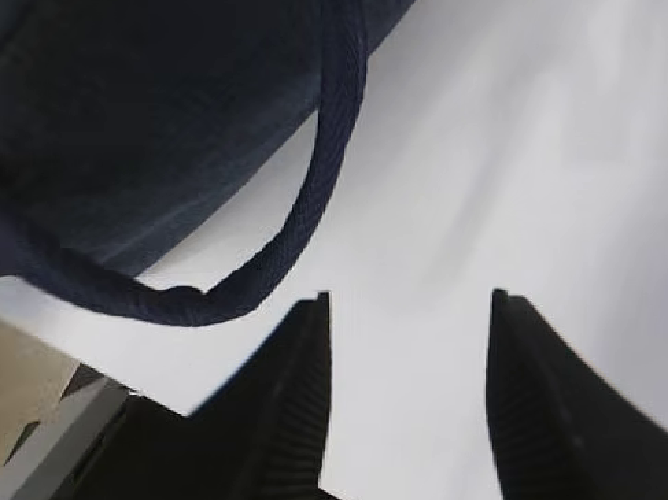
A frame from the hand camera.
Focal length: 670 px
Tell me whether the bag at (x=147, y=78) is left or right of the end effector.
left
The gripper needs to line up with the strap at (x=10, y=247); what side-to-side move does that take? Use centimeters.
10.0 cm to the left
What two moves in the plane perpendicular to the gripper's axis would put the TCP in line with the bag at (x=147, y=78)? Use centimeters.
7.8 cm to the left and 2.1 cm up
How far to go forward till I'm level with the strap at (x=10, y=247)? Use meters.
around 0.055 m
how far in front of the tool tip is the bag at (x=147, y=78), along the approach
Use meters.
around 0.108 m
